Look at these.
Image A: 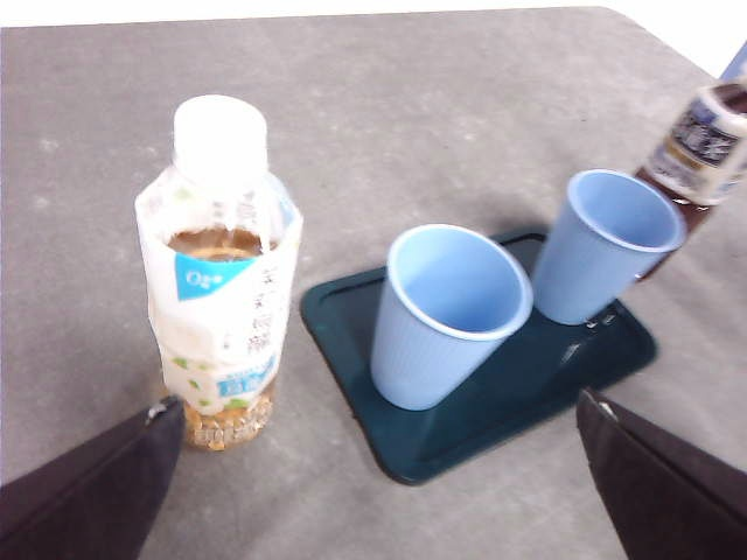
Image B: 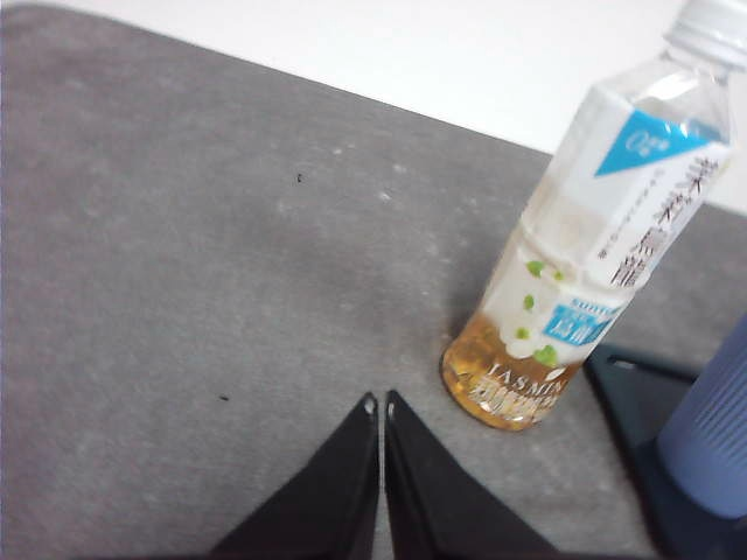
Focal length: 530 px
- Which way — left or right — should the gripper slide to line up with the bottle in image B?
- right
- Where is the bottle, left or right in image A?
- left
